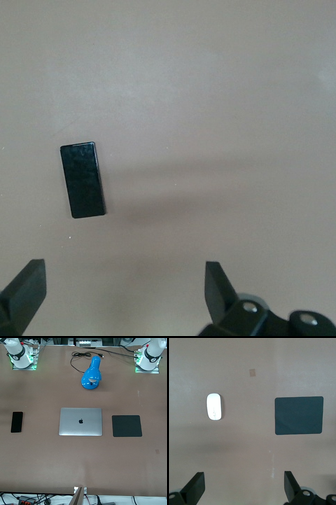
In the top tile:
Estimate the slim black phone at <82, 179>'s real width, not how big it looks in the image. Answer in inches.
2.8 in
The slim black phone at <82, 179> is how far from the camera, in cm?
56.6 cm
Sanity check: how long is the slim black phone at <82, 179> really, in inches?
6.1 in
